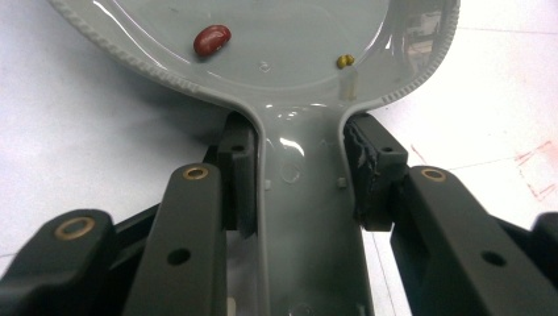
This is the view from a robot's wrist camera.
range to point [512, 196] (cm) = 15
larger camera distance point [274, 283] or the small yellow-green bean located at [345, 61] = small yellow-green bean located at [345, 61]
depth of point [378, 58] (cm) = 11
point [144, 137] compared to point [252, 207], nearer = point [252, 207]
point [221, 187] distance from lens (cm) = 7
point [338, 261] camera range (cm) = 7
